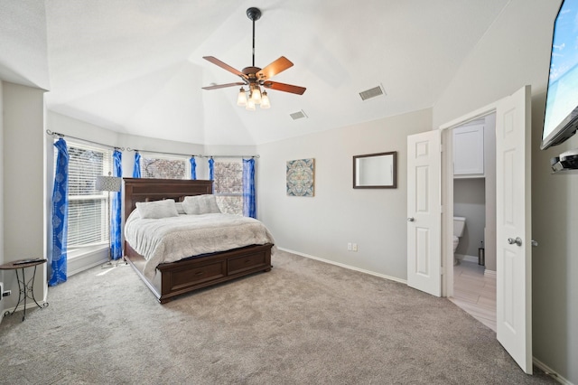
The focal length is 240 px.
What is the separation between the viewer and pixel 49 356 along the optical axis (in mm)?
1855

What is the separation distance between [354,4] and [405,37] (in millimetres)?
665

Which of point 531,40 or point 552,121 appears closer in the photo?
point 552,121

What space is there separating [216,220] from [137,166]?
242cm

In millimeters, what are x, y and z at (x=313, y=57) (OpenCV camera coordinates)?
(319, -1732, 3049)

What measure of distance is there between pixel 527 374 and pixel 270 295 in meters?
2.30

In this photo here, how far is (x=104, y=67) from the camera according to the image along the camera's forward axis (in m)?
2.77

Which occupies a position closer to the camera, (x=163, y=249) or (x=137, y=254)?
(x=163, y=249)

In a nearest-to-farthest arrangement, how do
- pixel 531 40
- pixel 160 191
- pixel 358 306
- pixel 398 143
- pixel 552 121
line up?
pixel 552 121 → pixel 531 40 → pixel 358 306 → pixel 398 143 → pixel 160 191

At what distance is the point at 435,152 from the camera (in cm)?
292

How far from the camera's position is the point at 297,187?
482 centimetres

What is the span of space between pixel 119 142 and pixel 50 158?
1.33 metres

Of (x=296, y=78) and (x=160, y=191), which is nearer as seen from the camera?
(x=296, y=78)

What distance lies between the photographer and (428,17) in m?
2.30

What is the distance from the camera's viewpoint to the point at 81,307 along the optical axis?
2.64 metres

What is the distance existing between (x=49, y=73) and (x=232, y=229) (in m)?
2.60

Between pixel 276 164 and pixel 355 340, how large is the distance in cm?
382

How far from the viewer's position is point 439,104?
3.02m

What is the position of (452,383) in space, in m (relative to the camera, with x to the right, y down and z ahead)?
(1.11, 1.30, 1.61)

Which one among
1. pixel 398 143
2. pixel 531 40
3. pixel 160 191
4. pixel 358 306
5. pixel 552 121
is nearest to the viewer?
pixel 552 121

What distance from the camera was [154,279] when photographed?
295 cm

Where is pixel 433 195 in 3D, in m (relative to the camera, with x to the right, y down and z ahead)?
(1.78, 0.04, 2.93)

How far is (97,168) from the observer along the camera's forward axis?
14.0 feet
